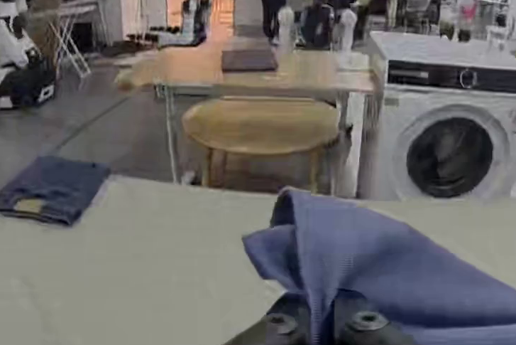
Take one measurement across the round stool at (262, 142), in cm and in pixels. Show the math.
Actual span ≈ 57.4 cm
Endpoints: (192, 139), (327, 146)
Span in pixels = √((327 − 192)² + (146 − 139)²) = 135 px
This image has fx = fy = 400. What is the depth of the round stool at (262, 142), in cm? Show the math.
Distance from the camera = focal length × actual span ÷ span in pixels = 400 × 57.4 ÷ 135 = 170.1 cm
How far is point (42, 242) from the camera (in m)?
0.725
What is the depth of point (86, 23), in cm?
485.3
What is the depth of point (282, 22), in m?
2.702
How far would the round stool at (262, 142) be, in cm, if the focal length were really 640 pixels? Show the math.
Distance from the camera = focal length × actual span ÷ span in pixels = 640 × 57.4 ÷ 135 = 272.1 cm
